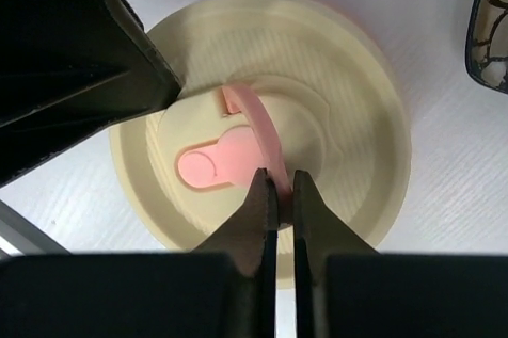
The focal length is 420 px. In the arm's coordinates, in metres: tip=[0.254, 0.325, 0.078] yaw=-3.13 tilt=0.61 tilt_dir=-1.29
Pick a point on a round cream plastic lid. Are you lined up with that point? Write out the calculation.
Round cream plastic lid: at (321, 78)
Where the gripper would land, going straight down: (312, 125)
Offset right in the picture ≈ 0.010 m
Offset up in the picture ≈ 0.034 m
Picture right, in the arm's axes = (cos(yaw), sin(yaw)) = (cos(-3.13), sin(-3.13)) = (-1.000, -0.012)
Picture up, in the arm's axes = (-sin(yaw), cos(yaw)) = (0.012, -1.000)
Move = offset right · picture right + offset up · picture up = 0.010 · (-1.000, -0.012) + 0.034 · (0.012, -1.000) = (-0.010, -0.034) m
Target = tip + move = (0.254, 0.325) + (-0.010, -0.034) = (0.244, 0.291) m
Distance to move = √((-0.010)² + (-0.034)²) = 0.035 m
Lined up (within 0.02 m)? 0.035 ≥ 0.02, so no
